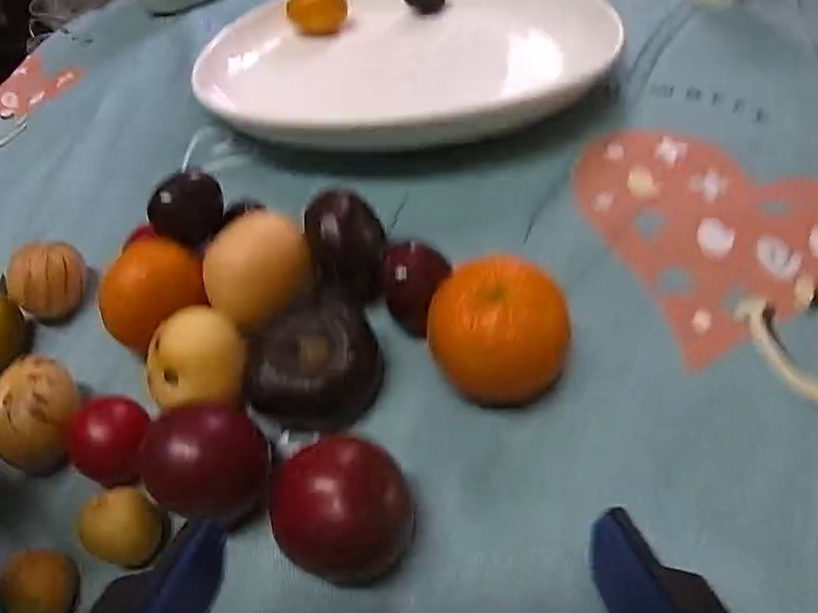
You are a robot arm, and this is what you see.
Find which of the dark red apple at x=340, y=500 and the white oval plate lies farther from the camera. the white oval plate
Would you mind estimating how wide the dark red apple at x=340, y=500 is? approximately 0.038 meters
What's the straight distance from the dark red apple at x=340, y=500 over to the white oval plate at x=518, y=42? approximately 0.307 meters
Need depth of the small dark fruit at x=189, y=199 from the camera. approximately 0.203 meters
